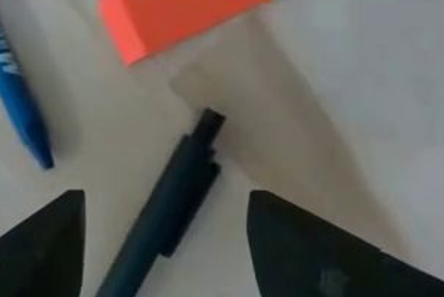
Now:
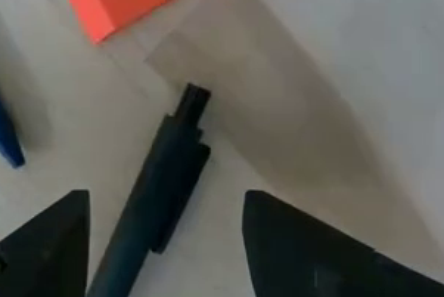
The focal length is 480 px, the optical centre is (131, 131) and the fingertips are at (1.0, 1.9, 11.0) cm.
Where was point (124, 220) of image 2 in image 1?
[139, 226]
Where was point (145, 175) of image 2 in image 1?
[161, 186]
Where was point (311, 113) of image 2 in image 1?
[311, 142]
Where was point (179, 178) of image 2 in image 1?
[190, 190]
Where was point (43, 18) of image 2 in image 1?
[83, 40]
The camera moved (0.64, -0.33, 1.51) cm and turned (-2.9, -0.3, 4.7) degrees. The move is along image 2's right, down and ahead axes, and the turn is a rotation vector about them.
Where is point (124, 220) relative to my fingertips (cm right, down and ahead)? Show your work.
Match in image 1: (139, 226)
Lens distortion: small
With the camera's turn undone = (139, 226) rotated by (2.9, 0.3, -4.7) degrees = (148, 200)
Disparity in x = 148 - 124 = 24 px
Pixels from centre = 148 - 131 = 17 px
Depth = (focal length * move right - pixels from centre * move ahead) / disparity = (480 * 0.64 - 17 * 1.51) / 24 = (307.2 - 25.67) / 24 = 281.53 / 24 = 11.7 cm
Right of the camera = (x - centre x) * depth / focal length = (124 - 131) * 11.7 / 480 = -0.2 cm
Down from the camera = (y - centre y) * depth / focal length = (220 - 131) * 11.7 / 480 = 2.2 cm
From the fingertips = (right, down, depth) - fingertips = (-0.2, 2.2, 11.7) - (1.0, 1.9, 11.0) = (-1.2, 0.3, 0.7) cm
Is that point where the fingertips would close? maybe
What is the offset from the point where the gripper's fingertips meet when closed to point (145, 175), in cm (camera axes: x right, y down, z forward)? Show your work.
Match in image 1: (161, 186)
Lens distortion: small
With the camera's turn undone = (161, 186) rotated by (2.9, 0.3, -4.7) degrees = (167, 159)
Disparity in x = 167 - 145 = 22 px
Pixels from centre = 167 - 131 = 36 px
Depth = (focal length * move right - pixels from centre * move ahead) / disparity = (480 * 0.64 - 36 * 1.51) / 22 = (307.2 - 54.36) / 22 = 252.84 / 22 = 11.5 cm
Right of the camera = (x - centre x) * depth / focal length = (145 - 131) * 11.5 / 480 = 0.3 cm
Down from the camera = (y - centre y) * depth / focal length = (175 - 131) * 11.5 / 480 = 1.1 cm
From the fingertips = (right, down, depth) - fingertips = (0.3, 1.1, 11.5) - (1.0, 1.9, 11.0) = (-0.7, -0.8, 0.5) cm
Is that point where the fingertips would close? maybe
